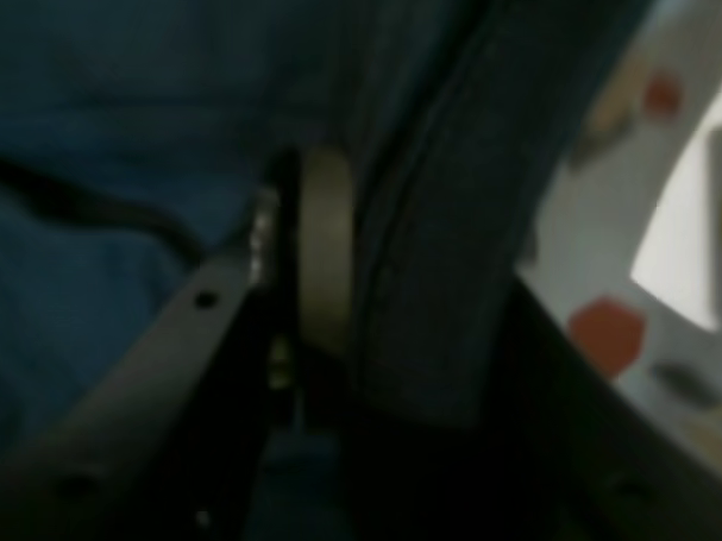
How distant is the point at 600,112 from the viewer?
9.6 cm

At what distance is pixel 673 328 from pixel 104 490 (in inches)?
3.34

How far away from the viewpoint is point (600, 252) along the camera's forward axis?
104mm

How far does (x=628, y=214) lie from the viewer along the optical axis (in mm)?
100

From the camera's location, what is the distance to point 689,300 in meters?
0.100

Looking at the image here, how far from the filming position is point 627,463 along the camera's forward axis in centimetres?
6.2

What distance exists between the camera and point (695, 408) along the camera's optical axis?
105mm

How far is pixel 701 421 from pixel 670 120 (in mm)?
48

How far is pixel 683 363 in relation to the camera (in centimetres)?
10.3

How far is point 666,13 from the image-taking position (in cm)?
8.5

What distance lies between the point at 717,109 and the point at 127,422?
0.084 m

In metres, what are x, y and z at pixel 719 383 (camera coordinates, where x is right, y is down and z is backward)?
(0.055, 0.017, -0.102)

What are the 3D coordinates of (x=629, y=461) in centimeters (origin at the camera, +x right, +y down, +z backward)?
(2.5, 1.8, -6.2)

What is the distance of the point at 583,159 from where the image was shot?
100 millimetres

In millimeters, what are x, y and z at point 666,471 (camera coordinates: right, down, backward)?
(28, 19, -61)
